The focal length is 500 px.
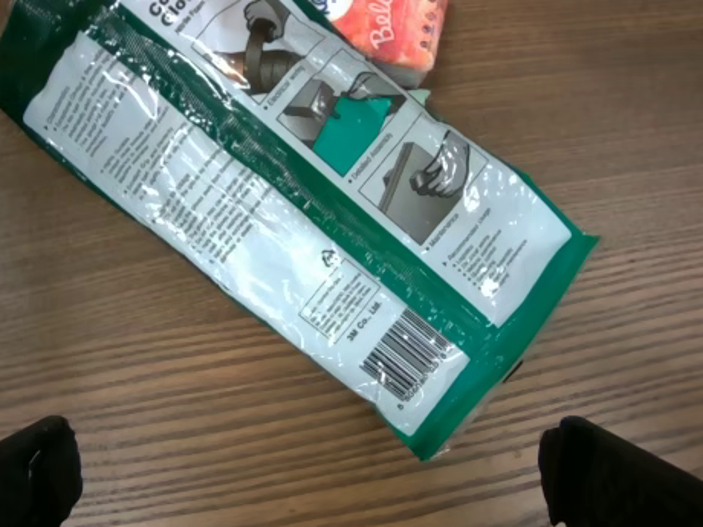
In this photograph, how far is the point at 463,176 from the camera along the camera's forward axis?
22.9 centimetres

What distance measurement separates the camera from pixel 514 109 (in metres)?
0.290

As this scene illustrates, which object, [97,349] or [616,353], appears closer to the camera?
[97,349]

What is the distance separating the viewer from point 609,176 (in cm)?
30.0

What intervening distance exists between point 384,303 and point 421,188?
0.178ft

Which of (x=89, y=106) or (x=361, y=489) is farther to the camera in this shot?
(x=361, y=489)

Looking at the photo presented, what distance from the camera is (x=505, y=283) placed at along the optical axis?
24.1cm

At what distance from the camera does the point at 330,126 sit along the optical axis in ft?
0.713

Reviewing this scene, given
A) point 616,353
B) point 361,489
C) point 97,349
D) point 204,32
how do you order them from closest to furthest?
1. point 204,32
2. point 97,349
3. point 361,489
4. point 616,353

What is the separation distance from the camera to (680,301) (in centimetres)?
30.5

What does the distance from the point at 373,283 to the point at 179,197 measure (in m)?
0.095

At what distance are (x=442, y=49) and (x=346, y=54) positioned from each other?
0.083m

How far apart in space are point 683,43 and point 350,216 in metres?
0.252

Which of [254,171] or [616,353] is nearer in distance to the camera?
[254,171]

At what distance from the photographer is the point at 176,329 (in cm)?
24.4

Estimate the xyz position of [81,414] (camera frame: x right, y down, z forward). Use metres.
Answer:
(-0.132, 0.074, 0.232)

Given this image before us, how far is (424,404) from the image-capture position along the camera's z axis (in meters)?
0.239

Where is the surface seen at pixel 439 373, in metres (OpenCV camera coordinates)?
(0.041, 0.052, 0.238)

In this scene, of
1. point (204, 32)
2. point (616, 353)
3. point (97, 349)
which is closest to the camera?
point (204, 32)

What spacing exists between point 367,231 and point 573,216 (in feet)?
0.460

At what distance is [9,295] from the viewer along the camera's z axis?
22.9cm

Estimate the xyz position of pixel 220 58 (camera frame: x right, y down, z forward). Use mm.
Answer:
(-56, -88, 210)

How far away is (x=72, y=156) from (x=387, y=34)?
16.2 centimetres
